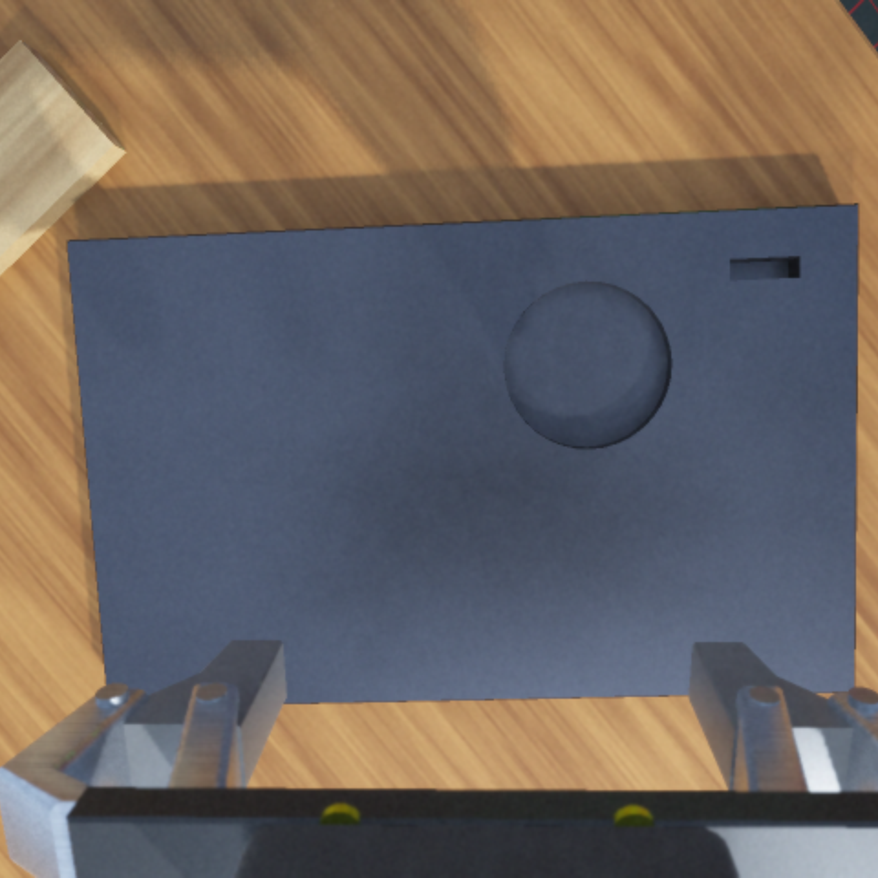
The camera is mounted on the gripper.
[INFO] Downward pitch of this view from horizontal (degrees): 82°
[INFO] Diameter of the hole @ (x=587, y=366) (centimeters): 4 cm
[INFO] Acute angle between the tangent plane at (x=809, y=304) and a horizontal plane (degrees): 0°
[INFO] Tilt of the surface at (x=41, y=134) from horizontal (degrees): 0°
